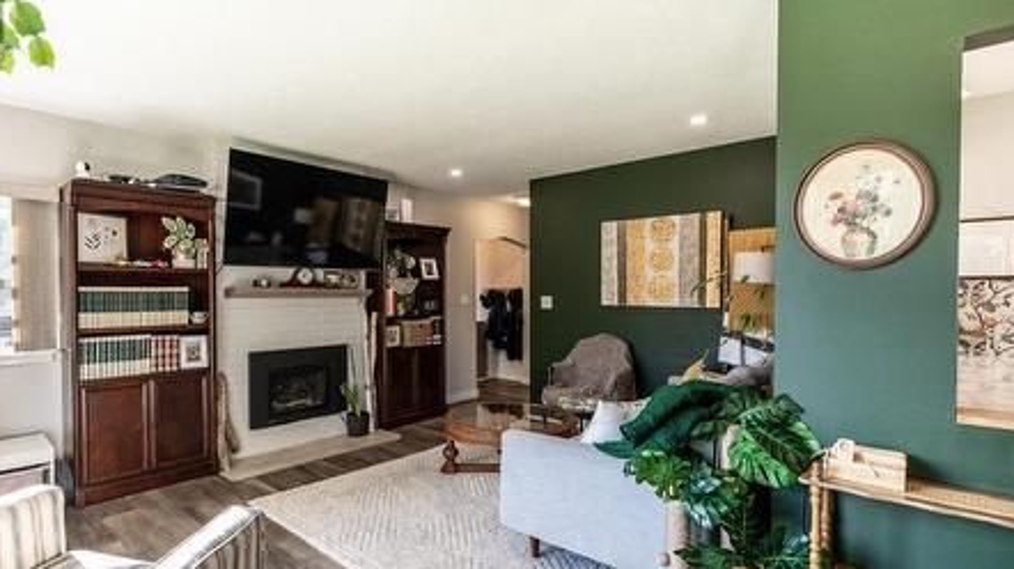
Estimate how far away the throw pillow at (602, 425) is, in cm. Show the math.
Opposite edges: (602, 400), (602, 443)
Actual size ≈ 18.7 cm
Size in pixels = 443 - 400 = 43 px
Focal length ≈ 520 px
Distance = focal length × actual size / size in pixels = 520 × 18.7 / 43 = 226.1 cm
